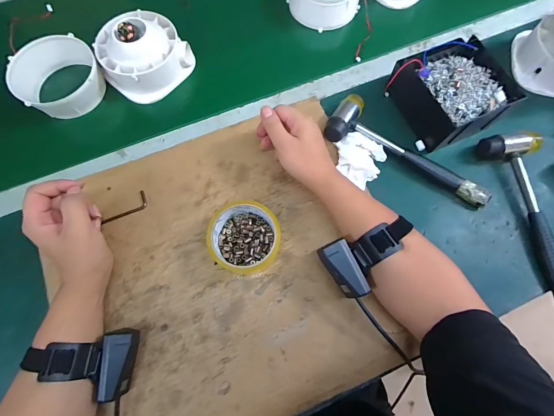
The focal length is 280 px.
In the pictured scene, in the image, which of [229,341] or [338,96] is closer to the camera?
[229,341]

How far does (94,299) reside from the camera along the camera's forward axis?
335 millimetres

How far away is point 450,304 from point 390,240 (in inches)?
3.43

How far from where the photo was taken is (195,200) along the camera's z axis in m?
0.412

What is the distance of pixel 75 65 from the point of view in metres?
0.524

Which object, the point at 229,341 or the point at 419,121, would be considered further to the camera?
the point at 419,121

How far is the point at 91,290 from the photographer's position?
13.04 inches

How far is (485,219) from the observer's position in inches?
16.20

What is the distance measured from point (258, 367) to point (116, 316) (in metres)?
0.194

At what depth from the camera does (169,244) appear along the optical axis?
0.395 meters

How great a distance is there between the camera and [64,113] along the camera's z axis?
45.5 centimetres

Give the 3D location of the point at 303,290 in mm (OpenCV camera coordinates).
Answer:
(34, 108, 373)

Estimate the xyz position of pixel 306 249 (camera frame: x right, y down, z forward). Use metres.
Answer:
(0.041, 0.057, 0.393)

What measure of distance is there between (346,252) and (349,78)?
313mm

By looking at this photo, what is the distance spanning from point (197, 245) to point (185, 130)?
188mm

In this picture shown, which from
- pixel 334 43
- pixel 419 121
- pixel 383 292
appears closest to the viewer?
pixel 383 292

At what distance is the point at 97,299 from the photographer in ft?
1.110

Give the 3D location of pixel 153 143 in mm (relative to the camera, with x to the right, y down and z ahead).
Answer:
(-196, -102, 452)

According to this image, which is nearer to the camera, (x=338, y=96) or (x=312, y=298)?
(x=312, y=298)

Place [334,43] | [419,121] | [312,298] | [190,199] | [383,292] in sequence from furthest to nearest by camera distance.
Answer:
[334,43], [419,121], [190,199], [312,298], [383,292]

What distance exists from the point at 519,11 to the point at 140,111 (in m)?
0.730

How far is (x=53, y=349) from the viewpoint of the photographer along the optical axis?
0.301m

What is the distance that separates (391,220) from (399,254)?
0.041 m
